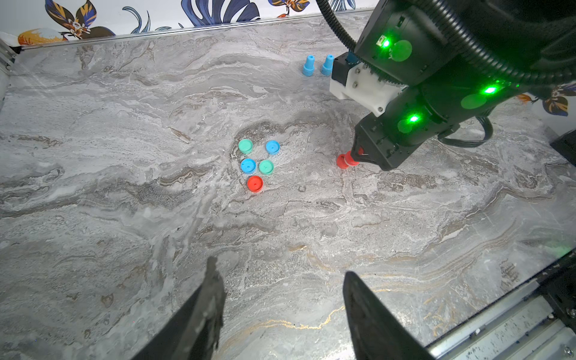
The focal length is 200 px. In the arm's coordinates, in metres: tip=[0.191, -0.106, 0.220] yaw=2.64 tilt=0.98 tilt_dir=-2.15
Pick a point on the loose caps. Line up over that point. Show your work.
Loose caps: pixel (248, 166)
Where the gripper would land: (267, 287)
Gap right in the picture ≈ -0.039 m
Gap up in the picture ≈ 0.176 m
Picture right, in the arm's axes = (cos(yaw), sin(yaw)) = (cos(2.64), sin(2.64)) = (-0.877, 0.481)
Picture up, in the arm's axes = (-sin(yaw), cos(yaw)) = (-0.481, -0.877)
Move = gap right * picture right + gap up * picture up = -0.039 * (-0.877, 0.481) + 0.176 * (-0.481, -0.877) = (-0.050, -0.173) m
New position = tip + move = (0.191, -0.106) + (-0.050, -0.173) = (0.141, -0.279) m
Length of the move = sqrt((-0.050)^2 + (-0.173)^2) = 0.180 m
Already lined up (within 0.02 m)? 0.180 >= 0.02, so no
